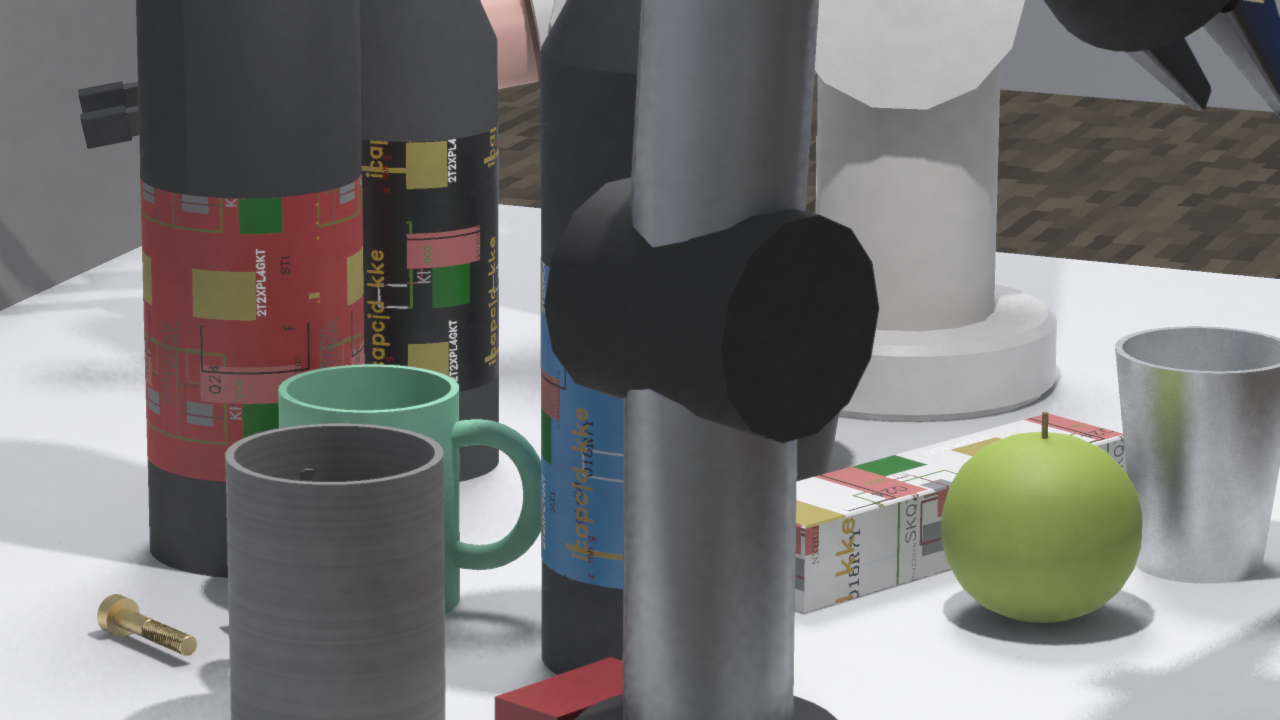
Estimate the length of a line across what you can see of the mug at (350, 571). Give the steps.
Actual span ≈ 7.6 cm
Edge pixels: (228, 572), (444, 571)
Apparent span = √((444 − 228)² + (572 − 571)²) = 216 px
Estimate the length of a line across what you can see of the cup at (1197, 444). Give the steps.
Actual span ≈ 10.8 cm
Edge pixels: (1197, 326), (1197, 582)
Apparent span = 582 − 326 = 256 px
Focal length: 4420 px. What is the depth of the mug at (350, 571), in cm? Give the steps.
Distance from the camera = focal length × actual span / apparent span = 4420 × 7.6 / 216 = 155.5 cm
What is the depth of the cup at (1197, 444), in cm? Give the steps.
Distance from the camera = focal length × actual span / apparent span = 4420 × 10.8 / 256 = 186.5 cm
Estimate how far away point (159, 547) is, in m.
1.777
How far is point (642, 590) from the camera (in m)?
1.458
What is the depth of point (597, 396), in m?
1.604
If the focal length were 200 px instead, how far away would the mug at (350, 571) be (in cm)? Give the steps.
Distance from the camera = focal length × actual span / apparent span = 200 × 7.6 / 216 = 7.0 cm
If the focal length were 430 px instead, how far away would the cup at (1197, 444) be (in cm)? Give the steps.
Distance from the camera = focal length × actual span / apparent span = 430 × 10.8 / 256 = 18.1 cm
